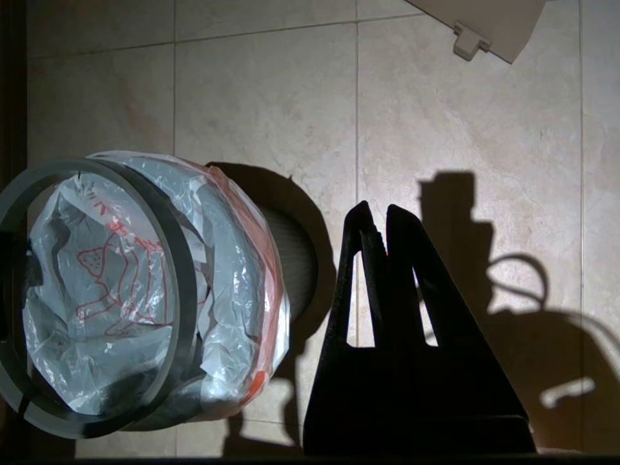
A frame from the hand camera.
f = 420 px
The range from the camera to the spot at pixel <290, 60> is 65.1 centimeters.
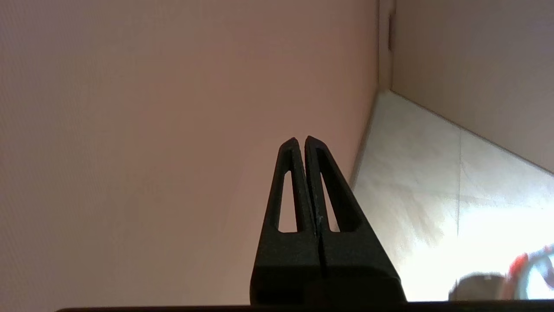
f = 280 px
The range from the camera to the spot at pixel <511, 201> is 79.0 centimeters.
